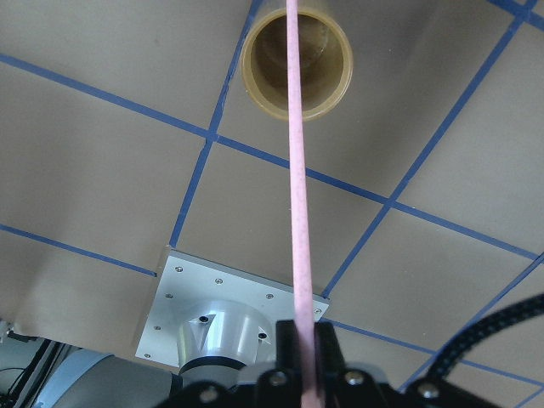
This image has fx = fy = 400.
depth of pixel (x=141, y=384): Looking through the camera, pixel (x=141, y=384) is about 472 mm away.
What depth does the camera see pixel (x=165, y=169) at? The range from the camera to pixel (x=165, y=169) is 483 mm.
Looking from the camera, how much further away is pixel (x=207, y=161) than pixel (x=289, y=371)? The depth of pixel (x=207, y=161) minus the depth of pixel (x=289, y=371) comes out to 357 mm.
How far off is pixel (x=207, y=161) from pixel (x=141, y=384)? The real-world distance between pixel (x=141, y=384) and pixel (x=207, y=161) is approximately 279 mm.
